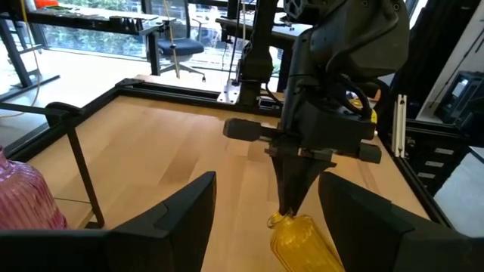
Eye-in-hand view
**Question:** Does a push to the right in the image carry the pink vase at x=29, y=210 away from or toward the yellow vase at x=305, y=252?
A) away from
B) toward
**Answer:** B

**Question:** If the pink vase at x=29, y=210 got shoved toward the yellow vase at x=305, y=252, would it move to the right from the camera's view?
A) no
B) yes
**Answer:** B

